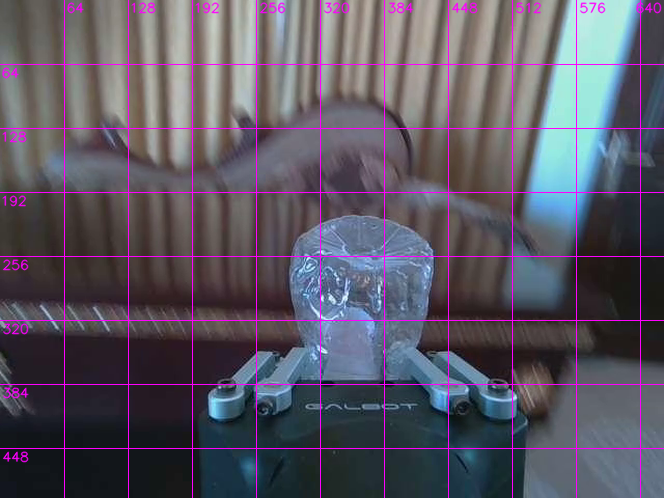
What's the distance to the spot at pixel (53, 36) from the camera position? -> 2.12 meters
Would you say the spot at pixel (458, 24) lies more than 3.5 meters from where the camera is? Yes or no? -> no
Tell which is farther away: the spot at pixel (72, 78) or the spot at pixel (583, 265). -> the spot at pixel (72, 78)
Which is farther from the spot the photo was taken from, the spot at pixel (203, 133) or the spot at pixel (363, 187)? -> the spot at pixel (203, 133)
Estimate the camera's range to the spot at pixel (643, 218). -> 1.69 meters
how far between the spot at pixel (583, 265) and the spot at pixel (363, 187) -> 1.05 meters
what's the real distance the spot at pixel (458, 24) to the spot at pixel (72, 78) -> 2.18 meters
